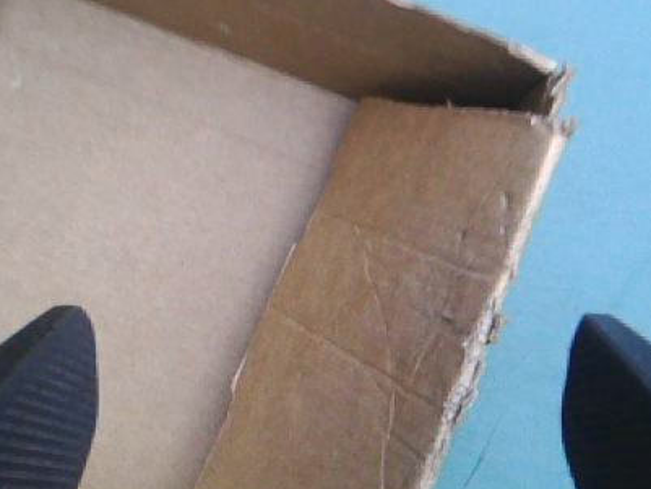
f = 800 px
I want to know how far the spot at (96, 54) is from the camera. Give it in centimeters. Use a full sentence.
The distance from the camera to the spot at (96, 54) is 30 centimeters.
How far away does the spot at (322, 101) sit from the point where this was shot? Give it in centimeters. Use a full sentence.
Seen from the camera, the spot at (322, 101) lies at a depth of 31 centimeters.
I want to know how far the spot at (505, 348) is from the camera. Give it in centimeters. Use a full sentence.
From the viewpoint of this photo, the spot at (505, 348) is 32 centimeters away.
how far the spot at (505, 348) from the spot at (206, 460)
Give it in centimeters. Use a full sentence.
The distance of the spot at (505, 348) from the spot at (206, 460) is about 12 centimeters.
Depth of the spot at (604, 189) from the viewer? Give it in centimeters. Use a full sentence.
From the lens, the spot at (604, 189) is about 32 centimeters away.
